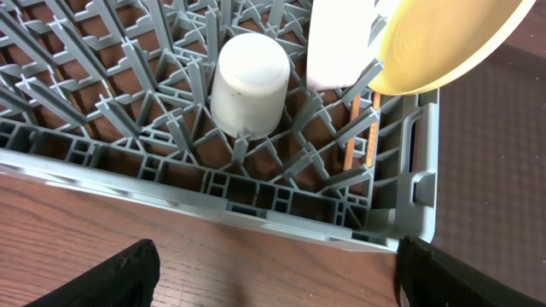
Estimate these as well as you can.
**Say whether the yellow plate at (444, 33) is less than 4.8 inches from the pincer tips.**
no

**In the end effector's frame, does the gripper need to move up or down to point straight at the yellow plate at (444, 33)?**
up

